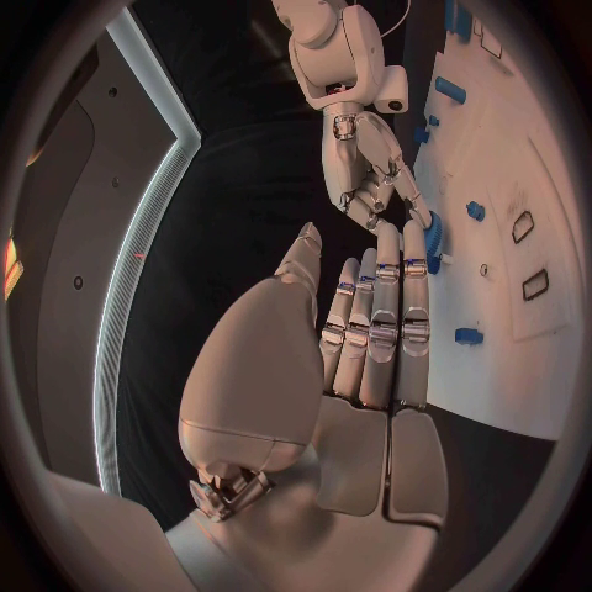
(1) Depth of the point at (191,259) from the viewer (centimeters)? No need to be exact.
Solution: The depth is 80 cm.
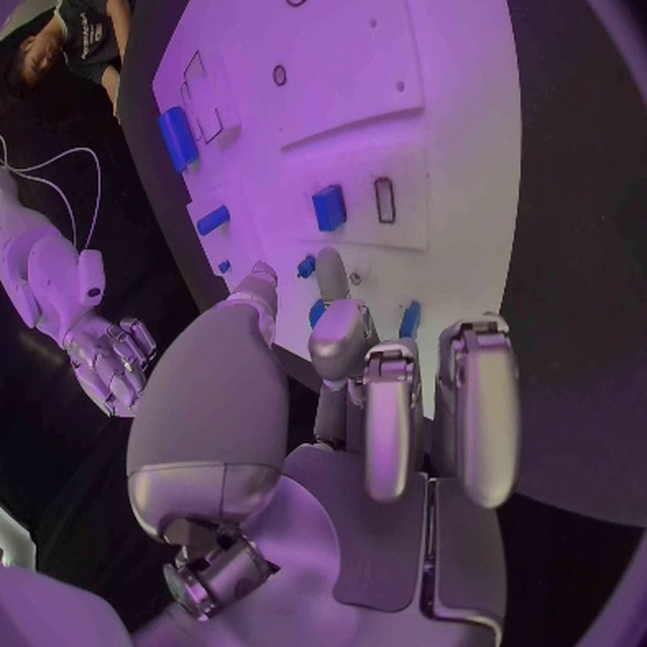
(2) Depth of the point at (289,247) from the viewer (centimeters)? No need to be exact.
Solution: The depth is 22 cm.
